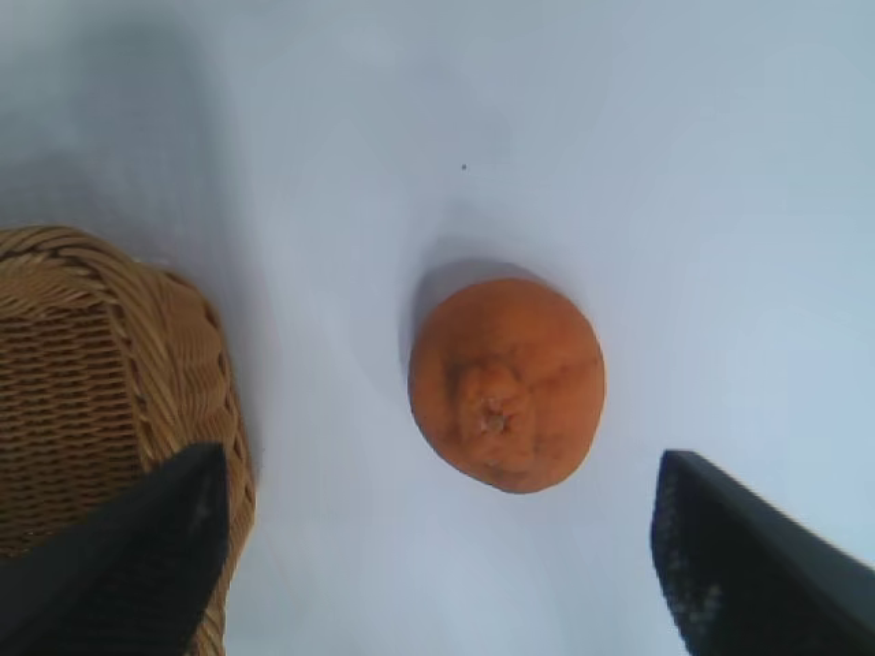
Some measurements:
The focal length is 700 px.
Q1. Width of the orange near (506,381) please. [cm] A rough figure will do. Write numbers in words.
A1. eight centimetres

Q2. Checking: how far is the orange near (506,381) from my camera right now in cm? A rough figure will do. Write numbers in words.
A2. twenty-six centimetres

